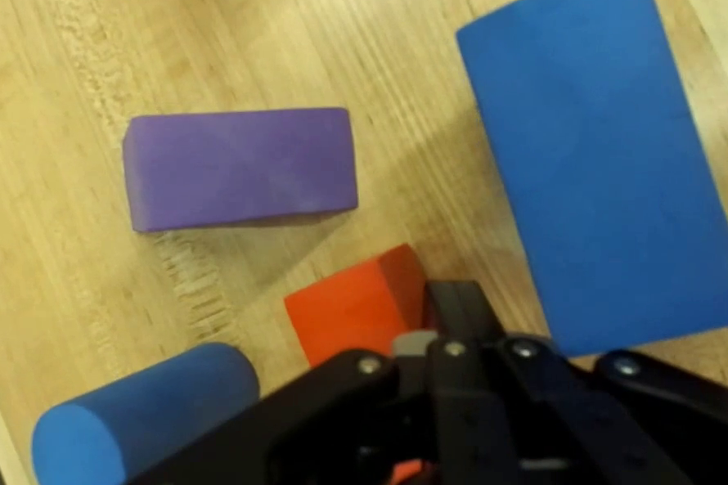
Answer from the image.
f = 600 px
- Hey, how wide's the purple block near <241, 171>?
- Approximately 3.8 cm.
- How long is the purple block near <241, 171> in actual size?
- Approximately 7.8 cm.
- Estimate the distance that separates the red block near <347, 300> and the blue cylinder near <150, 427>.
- Approximately 7.4 cm.
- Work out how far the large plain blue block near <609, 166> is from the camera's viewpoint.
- Approximately 12.3 cm.
